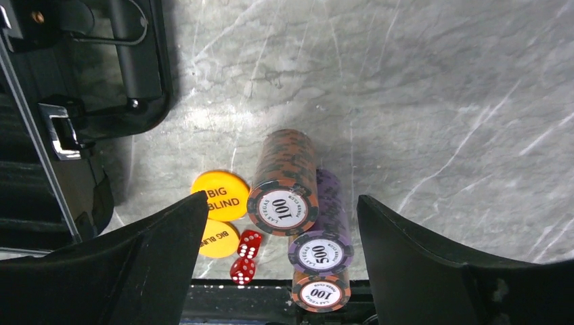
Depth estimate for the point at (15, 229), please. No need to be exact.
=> It's about 9 inches away.
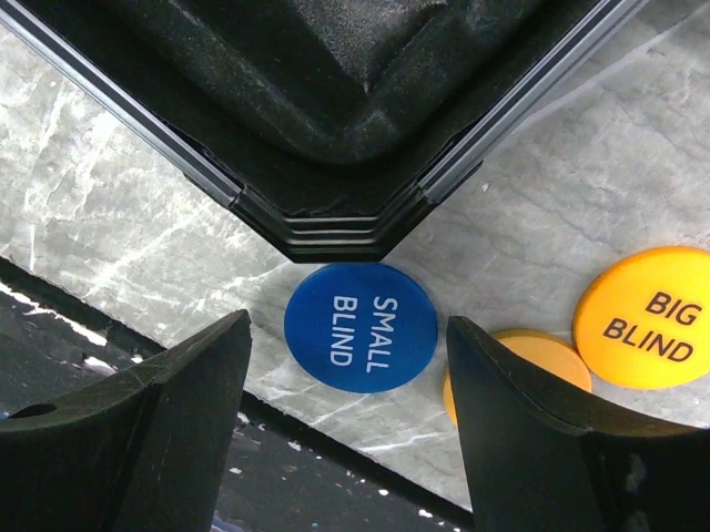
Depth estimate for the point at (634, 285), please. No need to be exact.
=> It's about 5 inches away.
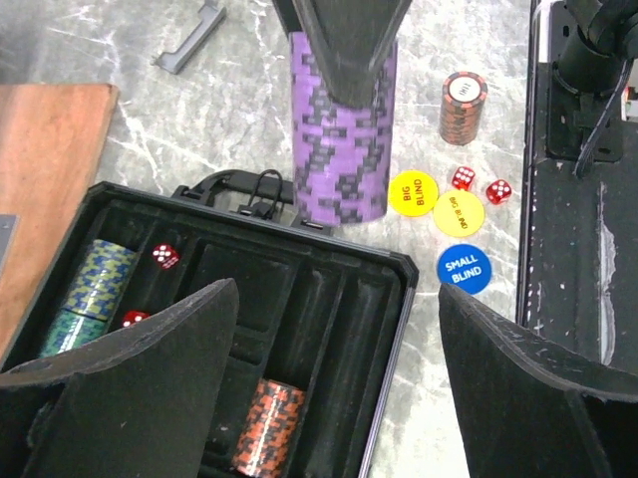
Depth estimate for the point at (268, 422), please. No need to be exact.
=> It's about 13 inches away.
